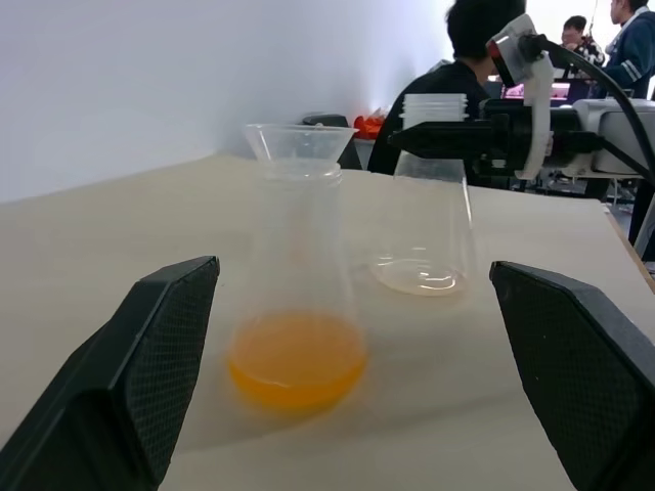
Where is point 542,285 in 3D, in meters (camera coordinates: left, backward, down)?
(-0.044, -0.081, 0.008)

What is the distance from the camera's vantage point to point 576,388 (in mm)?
67

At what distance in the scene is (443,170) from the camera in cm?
32.7

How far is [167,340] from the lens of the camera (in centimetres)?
6.9

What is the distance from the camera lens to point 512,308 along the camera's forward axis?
0.298ft

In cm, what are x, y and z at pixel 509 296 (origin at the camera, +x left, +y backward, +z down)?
(-4.3, -9.4, 1.2)

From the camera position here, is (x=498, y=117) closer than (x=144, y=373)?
No

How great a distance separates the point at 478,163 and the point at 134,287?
10.84 inches

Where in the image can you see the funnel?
(297, 143)

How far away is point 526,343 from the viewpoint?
8.2 centimetres

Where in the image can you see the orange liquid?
(297, 357)

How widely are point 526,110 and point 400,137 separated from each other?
8.7cm

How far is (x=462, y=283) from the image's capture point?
39.3 centimetres

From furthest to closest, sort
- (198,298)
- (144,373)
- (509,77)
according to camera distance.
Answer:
(509,77)
(198,298)
(144,373)

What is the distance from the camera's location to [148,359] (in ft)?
0.205

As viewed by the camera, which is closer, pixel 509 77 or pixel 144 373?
pixel 144 373

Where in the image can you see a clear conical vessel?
[425,220]

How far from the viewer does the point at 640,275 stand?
44.5cm

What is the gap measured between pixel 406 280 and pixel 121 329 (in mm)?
338
